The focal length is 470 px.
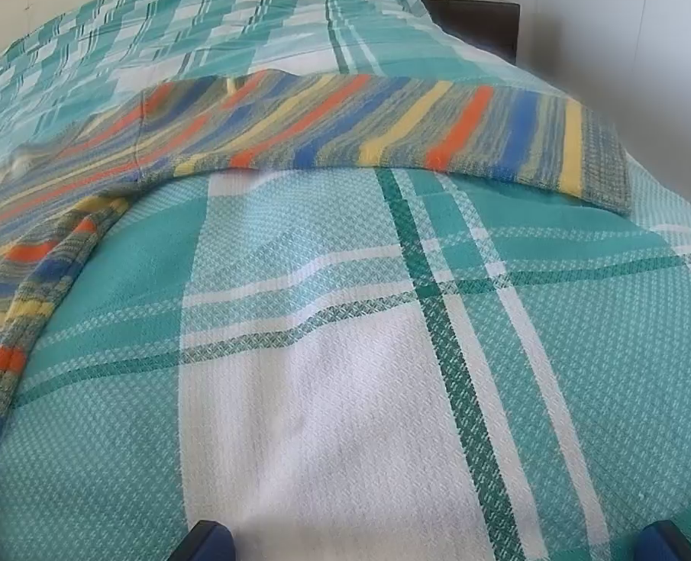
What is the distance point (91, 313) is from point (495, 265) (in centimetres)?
14.6

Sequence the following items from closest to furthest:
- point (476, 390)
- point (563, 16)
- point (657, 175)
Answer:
point (476, 390) → point (657, 175) → point (563, 16)

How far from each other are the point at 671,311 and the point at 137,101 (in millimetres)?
377

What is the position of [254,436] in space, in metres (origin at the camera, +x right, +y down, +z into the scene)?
(-0.023, 0.038, 0.111)

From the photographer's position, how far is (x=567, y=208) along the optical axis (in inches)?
6.67

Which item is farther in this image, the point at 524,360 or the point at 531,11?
the point at 531,11

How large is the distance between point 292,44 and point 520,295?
0.43 metres

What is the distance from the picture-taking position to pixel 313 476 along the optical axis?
10.0 cm

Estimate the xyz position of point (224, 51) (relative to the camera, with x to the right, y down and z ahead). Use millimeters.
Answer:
(-154, -283, 515)

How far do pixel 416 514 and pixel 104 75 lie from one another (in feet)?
3.49

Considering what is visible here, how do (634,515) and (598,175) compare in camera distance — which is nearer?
(634,515)

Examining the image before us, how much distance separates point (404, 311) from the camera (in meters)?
0.13

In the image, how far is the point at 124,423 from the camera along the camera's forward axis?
0.12m

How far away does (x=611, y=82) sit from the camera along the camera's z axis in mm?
1174

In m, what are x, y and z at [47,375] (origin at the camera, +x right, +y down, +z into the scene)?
(-0.107, 0.026, 0.141)

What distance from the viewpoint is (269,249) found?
0.17 meters

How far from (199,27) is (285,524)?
119.4 cm

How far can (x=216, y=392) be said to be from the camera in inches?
4.86

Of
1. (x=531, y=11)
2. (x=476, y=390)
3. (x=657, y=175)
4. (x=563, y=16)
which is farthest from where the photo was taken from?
(x=531, y=11)

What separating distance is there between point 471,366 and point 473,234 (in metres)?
0.06

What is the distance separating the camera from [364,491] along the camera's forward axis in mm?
96

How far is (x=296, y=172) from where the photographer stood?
8.28 inches

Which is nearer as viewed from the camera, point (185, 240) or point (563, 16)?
point (185, 240)
